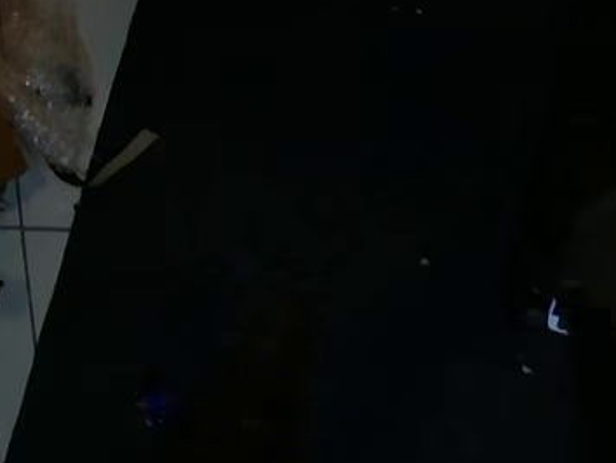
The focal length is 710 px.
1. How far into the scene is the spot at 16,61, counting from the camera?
0.684 m
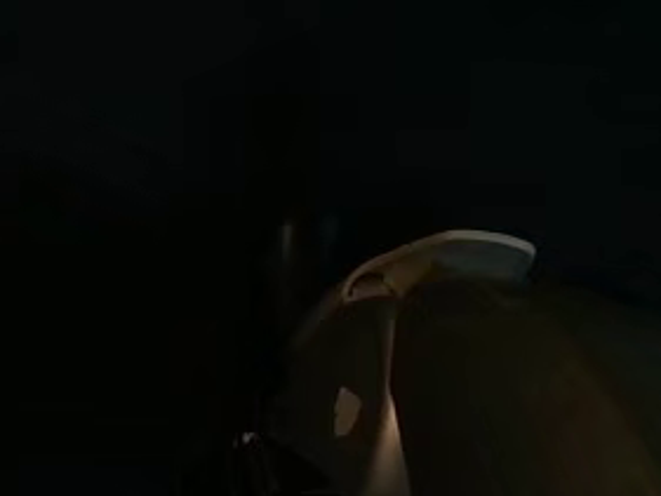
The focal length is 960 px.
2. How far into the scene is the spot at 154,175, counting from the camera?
0.698 m
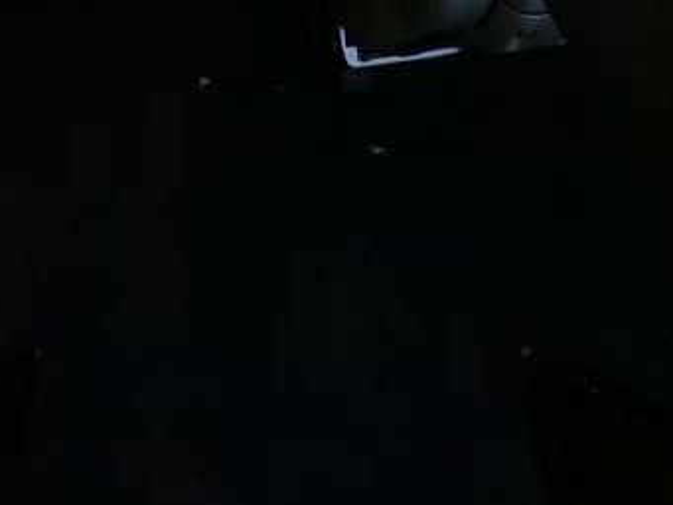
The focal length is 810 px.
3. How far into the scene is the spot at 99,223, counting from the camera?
0.648 m
